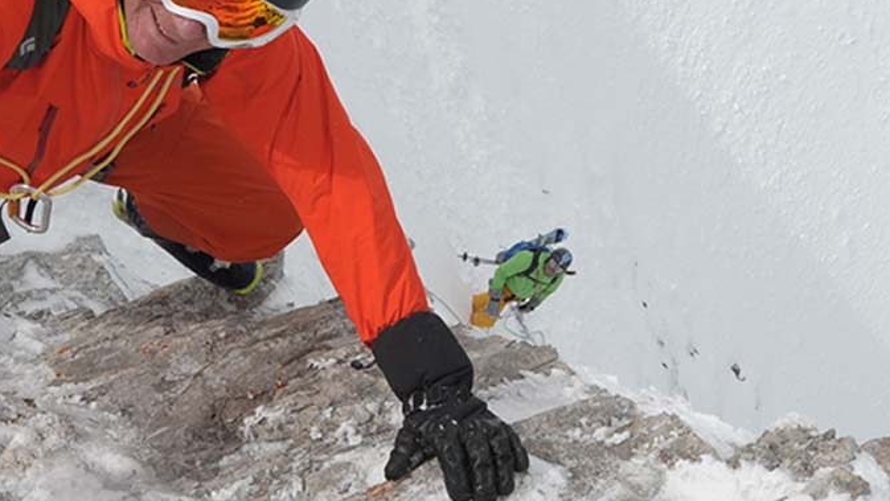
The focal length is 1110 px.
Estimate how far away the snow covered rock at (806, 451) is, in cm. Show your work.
Edges: (747, 443), (850, 465)
Physical span ≈ 33.8 cm
Apparent span = √((850 − 747)² + (465 − 443)²) = 105 px
Distance = focal length × physical span / apparent span = 1110 × 33.8 / 105 = 357.3 cm
